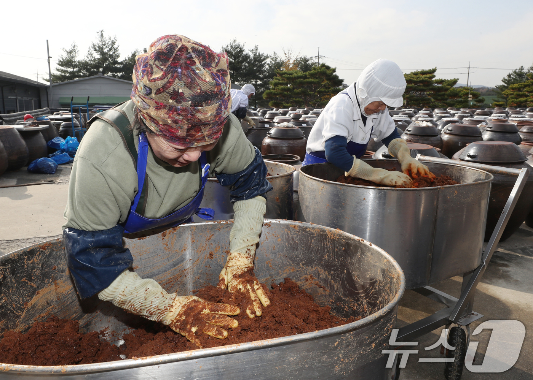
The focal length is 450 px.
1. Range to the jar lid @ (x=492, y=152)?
3.70 m
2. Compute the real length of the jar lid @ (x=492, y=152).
0.52 m
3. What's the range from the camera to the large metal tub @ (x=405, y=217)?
2.19 m
